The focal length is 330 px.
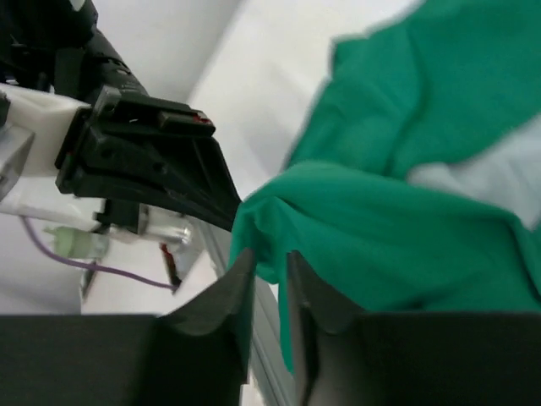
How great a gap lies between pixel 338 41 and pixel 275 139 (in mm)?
155

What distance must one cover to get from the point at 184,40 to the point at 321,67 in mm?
445

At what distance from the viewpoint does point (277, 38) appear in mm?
550

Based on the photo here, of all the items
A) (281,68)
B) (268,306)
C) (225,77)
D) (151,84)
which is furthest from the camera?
(151,84)

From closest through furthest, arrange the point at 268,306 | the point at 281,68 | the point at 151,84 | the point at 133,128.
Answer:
1. the point at 133,128
2. the point at 268,306
3. the point at 281,68
4. the point at 151,84

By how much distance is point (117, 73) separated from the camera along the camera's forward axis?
0.241 meters

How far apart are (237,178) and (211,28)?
42.7 cm

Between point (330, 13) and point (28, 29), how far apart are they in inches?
15.14

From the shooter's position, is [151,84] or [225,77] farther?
[151,84]

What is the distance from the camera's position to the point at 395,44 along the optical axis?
13.08 inches

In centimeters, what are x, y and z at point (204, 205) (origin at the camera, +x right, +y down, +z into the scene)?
(-5.2, -0.1, 24.1)

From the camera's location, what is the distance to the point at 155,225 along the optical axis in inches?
22.97

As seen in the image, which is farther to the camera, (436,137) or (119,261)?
(119,261)

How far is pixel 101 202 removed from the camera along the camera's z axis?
0.512m

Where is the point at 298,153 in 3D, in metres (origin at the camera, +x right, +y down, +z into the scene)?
(0.028, -0.069, 0.428)

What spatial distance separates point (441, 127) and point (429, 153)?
2.5cm

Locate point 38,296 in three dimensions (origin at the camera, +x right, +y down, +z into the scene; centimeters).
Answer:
(-78.7, 29.5, 108.5)

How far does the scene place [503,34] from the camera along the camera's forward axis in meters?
0.278

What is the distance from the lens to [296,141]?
44.4 cm

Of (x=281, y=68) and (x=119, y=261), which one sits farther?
(x=119, y=261)

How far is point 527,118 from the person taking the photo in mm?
257

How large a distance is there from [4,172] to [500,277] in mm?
324

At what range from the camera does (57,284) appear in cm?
108.4
